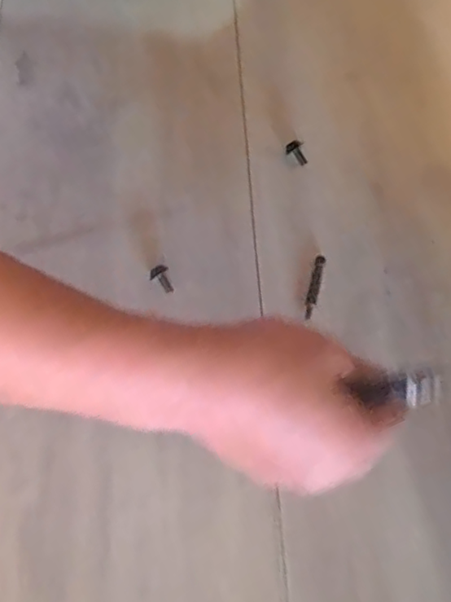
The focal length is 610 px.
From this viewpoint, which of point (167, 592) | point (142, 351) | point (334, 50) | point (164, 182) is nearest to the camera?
point (142, 351)

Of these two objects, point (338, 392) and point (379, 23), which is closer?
point (338, 392)

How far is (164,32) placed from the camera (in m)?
0.487

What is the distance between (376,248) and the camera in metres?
0.443

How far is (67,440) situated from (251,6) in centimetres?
38.3

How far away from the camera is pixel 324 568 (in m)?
0.371

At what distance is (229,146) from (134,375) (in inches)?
9.57

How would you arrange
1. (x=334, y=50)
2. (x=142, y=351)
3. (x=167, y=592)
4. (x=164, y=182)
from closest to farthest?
(x=142, y=351) < (x=167, y=592) < (x=164, y=182) < (x=334, y=50)

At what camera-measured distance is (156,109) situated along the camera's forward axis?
463 millimetres

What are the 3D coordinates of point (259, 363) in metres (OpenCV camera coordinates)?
(0.015, 0.028, 0.285)

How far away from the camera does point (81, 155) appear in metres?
0.438

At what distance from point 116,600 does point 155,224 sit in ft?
0.762

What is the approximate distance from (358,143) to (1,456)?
33.5 cm

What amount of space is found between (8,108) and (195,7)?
183 mm

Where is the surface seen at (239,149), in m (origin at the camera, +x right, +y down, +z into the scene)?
(0.011, -0.116, 0.460)

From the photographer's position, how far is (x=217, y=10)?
50.5 centimetres

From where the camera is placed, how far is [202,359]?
281 millimetres

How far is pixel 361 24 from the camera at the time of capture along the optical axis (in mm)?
508

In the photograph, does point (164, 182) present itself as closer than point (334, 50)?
Yes

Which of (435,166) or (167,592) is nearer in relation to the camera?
(167,592)

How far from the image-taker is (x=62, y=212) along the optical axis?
0.421 metres

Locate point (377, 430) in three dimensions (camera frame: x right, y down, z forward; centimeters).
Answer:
(6.9, 5.8, 29.4)

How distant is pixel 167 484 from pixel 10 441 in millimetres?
98
